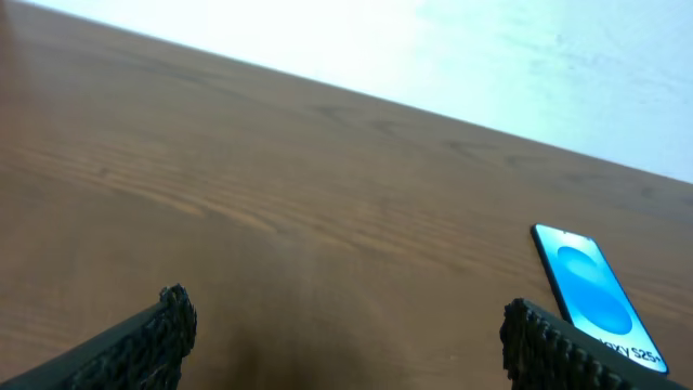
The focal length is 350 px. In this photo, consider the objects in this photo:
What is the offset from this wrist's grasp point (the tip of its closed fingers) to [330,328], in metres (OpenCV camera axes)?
(-0.012, 0.059, 0.149)

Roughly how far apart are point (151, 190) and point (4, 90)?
0.714 ft

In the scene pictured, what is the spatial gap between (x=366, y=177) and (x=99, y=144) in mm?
266

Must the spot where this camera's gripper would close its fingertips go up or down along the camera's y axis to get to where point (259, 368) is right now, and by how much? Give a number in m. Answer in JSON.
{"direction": "down", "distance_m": 0.071}

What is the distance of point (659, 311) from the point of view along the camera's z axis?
343 millimetres

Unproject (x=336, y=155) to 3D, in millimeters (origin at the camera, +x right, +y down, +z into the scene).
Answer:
(-15, -47, 416)

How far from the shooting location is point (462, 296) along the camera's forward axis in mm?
296

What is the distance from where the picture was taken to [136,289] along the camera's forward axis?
0.231 metres

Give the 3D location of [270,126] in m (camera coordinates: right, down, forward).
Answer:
(-0.097, -0.085, 0.431)

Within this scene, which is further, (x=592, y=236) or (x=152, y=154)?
(x=592, y=236)

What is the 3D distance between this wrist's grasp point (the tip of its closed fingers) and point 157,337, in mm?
47

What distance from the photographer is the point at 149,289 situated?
0.233 meters

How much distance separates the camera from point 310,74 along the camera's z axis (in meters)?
0.568

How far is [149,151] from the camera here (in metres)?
0.341

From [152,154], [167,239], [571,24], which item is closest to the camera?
[167,239]

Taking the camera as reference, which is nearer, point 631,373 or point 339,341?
point 631,373

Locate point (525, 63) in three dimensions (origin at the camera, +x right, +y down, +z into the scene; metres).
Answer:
(0.269, -0.201, 0.533)

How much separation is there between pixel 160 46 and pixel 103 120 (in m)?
0.234

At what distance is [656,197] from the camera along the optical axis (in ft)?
1.826

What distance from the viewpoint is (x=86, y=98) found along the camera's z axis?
1.258 feet

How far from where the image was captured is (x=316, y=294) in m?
0.263

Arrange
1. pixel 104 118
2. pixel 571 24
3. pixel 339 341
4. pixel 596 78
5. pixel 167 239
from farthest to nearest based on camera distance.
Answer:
pixel 596 78
pixel 571 24
pixel 104 118
pixel 167 239
pixel 339 341

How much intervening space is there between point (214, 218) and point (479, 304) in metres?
0.233

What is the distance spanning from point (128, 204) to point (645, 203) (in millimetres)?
675

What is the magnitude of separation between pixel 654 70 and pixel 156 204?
69.4 centimetres

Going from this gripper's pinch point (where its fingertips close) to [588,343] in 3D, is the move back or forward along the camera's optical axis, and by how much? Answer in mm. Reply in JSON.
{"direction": "back", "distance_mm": 24}

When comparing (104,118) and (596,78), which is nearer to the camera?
(104,118)
